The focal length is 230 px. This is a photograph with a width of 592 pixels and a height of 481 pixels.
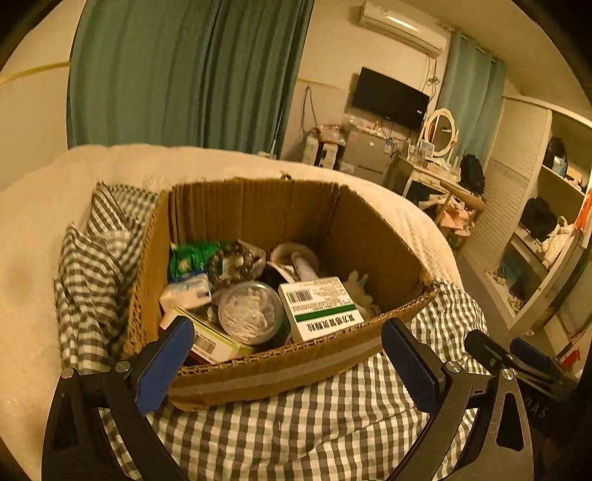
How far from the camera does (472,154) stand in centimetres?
167.4

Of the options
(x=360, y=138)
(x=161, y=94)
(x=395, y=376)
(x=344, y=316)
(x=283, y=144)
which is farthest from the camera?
(x=283, y=144)

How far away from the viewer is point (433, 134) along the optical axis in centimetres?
170.5

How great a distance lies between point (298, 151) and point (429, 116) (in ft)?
4.66

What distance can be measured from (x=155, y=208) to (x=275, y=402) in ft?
0.83

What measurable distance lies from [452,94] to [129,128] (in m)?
2.80

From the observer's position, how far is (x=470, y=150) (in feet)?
5.53

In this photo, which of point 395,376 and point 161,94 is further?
point 161,94

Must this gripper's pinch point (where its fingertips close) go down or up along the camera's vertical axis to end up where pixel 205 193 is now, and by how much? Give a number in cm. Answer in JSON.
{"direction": "up", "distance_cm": 11.3}

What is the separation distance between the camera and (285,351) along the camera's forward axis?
5.14 inches

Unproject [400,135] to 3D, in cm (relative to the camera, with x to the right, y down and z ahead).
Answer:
(112.1, -117.2, 184.4)

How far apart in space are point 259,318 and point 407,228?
43.3 cm

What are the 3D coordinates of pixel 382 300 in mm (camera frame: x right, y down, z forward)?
(124, 61, 276)

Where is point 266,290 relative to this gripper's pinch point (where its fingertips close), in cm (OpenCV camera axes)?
(-2.1, 0.3, 10.3)

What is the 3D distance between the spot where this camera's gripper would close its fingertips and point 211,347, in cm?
7.9

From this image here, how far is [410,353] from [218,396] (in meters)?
0.15

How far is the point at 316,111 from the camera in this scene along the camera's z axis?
6.039 ft

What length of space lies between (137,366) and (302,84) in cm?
231.2

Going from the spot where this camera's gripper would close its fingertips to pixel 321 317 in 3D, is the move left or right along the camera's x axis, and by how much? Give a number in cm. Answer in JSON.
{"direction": "right", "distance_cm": 3.4}

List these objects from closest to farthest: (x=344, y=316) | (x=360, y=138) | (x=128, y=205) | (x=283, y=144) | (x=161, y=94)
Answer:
(x=344, y=316) < (x=128, y=205) < (x=161, y=94) < (x=360, y=138) < (x=283, y=144)

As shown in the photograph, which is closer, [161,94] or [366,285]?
[366,285]

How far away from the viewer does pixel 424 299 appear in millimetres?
188

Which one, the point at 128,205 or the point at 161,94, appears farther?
the point at 161,94

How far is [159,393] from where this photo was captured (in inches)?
2.57

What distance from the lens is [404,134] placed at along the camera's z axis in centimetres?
182.9

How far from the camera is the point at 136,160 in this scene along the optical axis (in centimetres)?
51.9

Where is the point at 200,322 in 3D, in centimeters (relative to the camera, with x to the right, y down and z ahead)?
(-7.4, 5.9, 17.8)
